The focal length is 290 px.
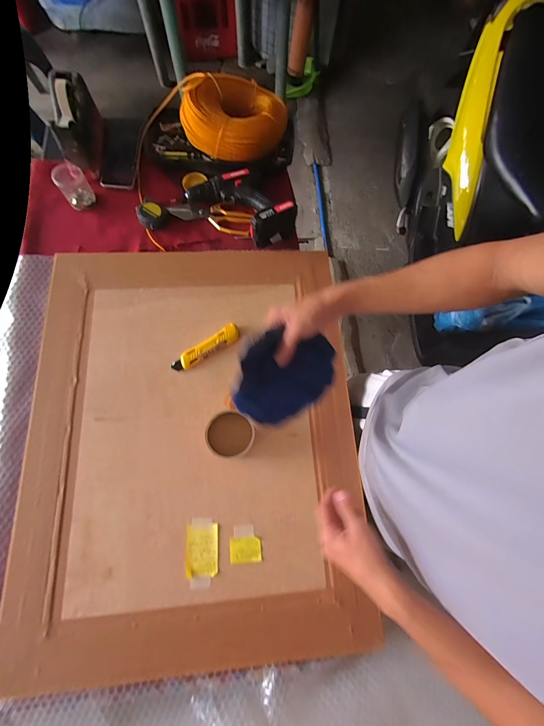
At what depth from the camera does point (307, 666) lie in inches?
18.39

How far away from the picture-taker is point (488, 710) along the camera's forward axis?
0.264 metres

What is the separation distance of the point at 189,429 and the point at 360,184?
6.099 feet

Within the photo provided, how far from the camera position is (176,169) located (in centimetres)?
70.7

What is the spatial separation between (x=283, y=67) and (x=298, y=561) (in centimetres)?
262.6

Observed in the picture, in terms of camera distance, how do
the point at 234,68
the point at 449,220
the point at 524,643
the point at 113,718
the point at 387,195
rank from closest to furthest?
the point at 524,643 → the point at 113,718 → the point at 449,220 → the point at 387,195 → the point at 234,68

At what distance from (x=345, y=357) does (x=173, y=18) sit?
172.5 cm

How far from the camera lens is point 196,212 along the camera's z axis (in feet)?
2.292

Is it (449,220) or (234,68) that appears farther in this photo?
(234,68)

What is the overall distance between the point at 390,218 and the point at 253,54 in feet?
5.051

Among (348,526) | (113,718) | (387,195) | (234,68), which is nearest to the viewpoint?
(348,526)

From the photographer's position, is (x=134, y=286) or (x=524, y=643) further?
(x=134, y=286)

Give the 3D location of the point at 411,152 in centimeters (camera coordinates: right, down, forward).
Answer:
(63.0, -94.8, 129.8)

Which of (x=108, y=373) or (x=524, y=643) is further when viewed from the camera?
(x=108, y=373)

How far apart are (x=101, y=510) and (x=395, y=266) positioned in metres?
1.734

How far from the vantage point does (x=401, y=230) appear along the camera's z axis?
4.220 feet

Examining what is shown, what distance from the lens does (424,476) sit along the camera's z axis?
0.980ft

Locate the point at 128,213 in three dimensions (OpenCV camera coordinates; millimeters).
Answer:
(-339, -353, 677)

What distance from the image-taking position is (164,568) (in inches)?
18.39

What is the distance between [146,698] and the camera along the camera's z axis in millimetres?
434

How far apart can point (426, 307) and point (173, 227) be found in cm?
57.8

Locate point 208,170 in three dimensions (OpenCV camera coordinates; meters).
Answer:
(-0.158, -0.477, 0.713)

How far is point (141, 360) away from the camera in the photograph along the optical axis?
55.6 centimetres
